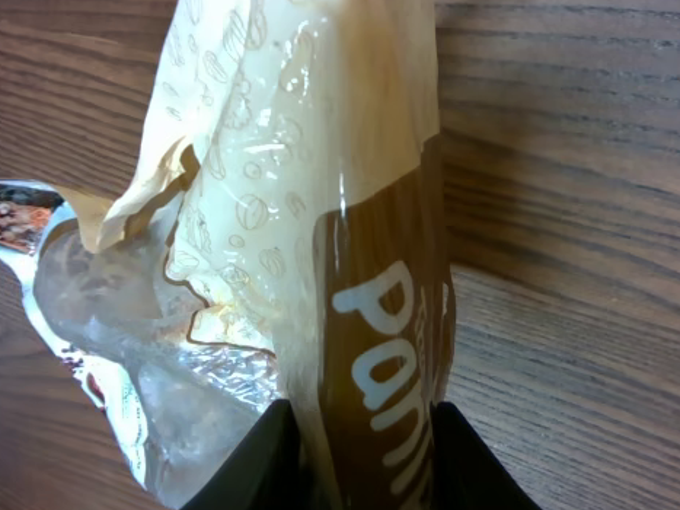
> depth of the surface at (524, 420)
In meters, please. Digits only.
0.171
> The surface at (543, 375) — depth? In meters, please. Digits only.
0.164
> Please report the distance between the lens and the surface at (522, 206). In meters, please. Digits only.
0.154
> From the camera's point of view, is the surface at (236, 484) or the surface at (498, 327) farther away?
surface at (498, 327)
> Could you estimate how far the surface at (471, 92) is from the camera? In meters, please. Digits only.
0.153
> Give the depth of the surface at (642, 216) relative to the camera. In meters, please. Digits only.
0.141
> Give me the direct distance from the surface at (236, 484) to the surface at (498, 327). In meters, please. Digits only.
0.126
